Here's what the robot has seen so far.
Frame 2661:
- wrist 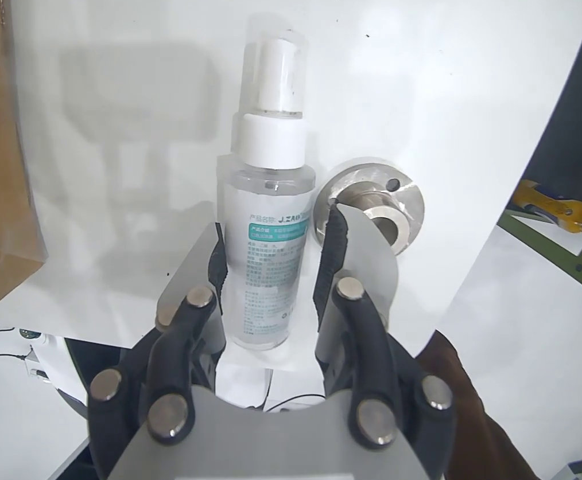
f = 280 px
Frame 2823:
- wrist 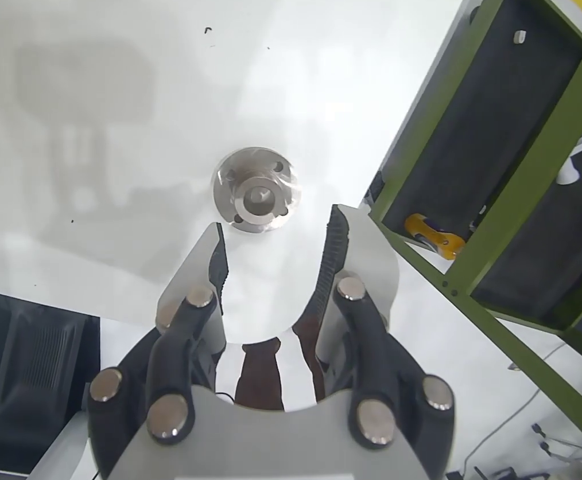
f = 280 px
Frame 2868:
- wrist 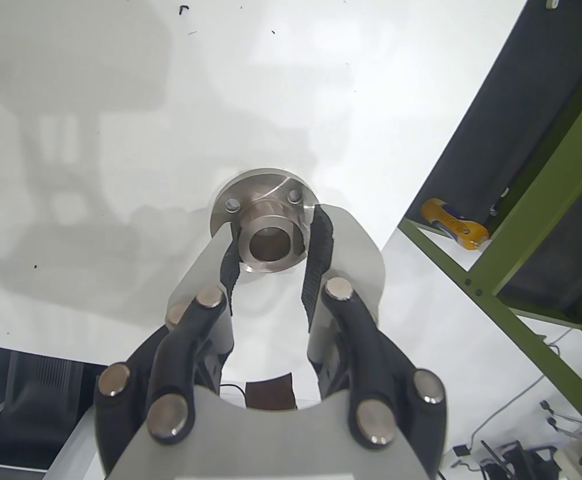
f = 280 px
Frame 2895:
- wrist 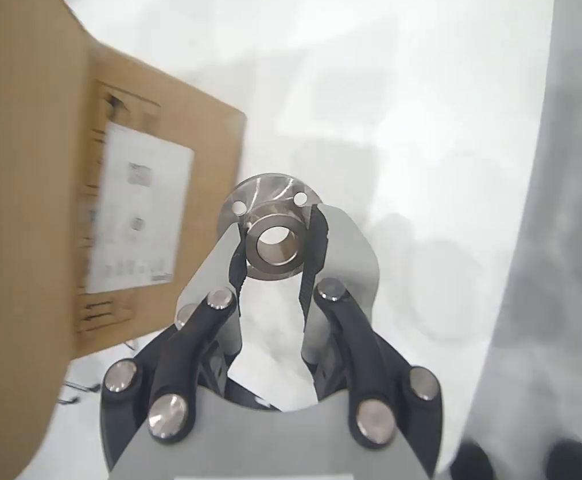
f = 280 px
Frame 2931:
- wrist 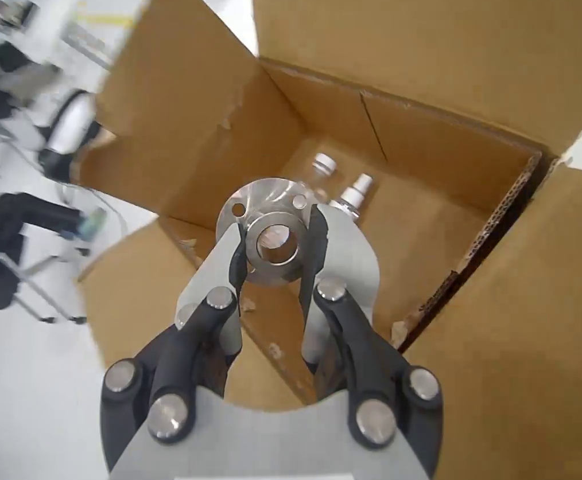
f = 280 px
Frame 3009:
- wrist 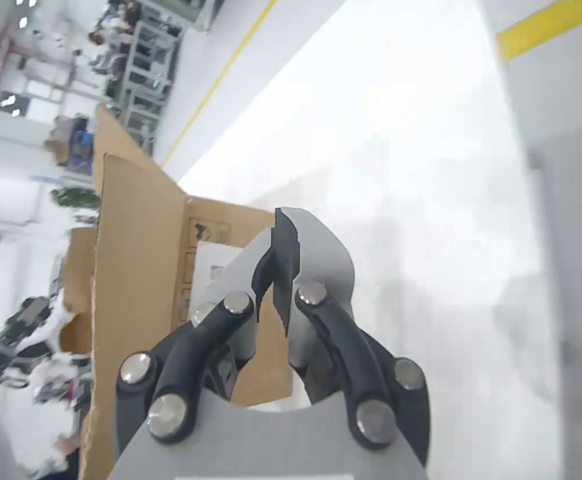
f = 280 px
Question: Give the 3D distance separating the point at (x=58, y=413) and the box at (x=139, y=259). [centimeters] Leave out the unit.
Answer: 739.1

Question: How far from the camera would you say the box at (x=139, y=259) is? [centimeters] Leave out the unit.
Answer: 23.7

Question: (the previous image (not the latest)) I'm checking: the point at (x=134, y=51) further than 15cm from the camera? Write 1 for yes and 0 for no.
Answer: 1

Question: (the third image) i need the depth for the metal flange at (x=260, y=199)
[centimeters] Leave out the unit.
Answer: 12.7

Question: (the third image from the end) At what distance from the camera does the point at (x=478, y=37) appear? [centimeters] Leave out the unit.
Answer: 18.1

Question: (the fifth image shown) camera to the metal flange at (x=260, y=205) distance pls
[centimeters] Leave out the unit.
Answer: 12.8

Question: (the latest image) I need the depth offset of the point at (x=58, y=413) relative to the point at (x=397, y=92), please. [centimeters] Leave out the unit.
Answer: 474.0

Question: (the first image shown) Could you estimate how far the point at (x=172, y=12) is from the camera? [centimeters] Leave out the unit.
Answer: 10.2

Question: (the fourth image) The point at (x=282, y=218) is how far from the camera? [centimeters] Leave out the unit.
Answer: 12.5

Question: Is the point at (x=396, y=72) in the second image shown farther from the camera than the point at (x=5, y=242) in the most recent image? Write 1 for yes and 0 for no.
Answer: 0

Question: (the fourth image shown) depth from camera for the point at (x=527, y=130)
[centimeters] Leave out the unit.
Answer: 17.3

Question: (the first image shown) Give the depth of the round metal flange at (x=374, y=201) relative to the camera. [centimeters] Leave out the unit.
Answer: 13.5

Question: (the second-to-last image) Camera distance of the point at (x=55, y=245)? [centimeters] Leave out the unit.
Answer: 209.1

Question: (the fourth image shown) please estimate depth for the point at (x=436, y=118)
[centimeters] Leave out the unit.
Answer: 20.0

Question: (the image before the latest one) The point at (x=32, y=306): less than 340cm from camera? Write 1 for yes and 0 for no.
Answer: 1

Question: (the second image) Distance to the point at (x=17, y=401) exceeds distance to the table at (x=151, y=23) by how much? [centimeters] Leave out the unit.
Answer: 40.5

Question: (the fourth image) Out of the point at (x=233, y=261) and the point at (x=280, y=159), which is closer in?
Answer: point at (x=233, y=261)

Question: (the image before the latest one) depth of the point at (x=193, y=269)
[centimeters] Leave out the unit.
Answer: 28.8

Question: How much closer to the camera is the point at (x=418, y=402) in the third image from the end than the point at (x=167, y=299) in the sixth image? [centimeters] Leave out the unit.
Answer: 19.3

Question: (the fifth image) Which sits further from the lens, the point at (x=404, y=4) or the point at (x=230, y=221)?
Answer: point at (x=404, y=4)

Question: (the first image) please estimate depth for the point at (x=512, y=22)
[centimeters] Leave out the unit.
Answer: 10.5

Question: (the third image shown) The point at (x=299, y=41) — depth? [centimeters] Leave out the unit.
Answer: 10.1

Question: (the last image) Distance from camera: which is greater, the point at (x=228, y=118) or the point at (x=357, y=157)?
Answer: point at (x=228, y=118)

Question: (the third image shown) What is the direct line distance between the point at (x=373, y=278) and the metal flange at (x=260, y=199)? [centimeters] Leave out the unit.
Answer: 6.2

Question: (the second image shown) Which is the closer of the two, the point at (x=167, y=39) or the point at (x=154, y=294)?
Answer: point at (x=167, y=39)

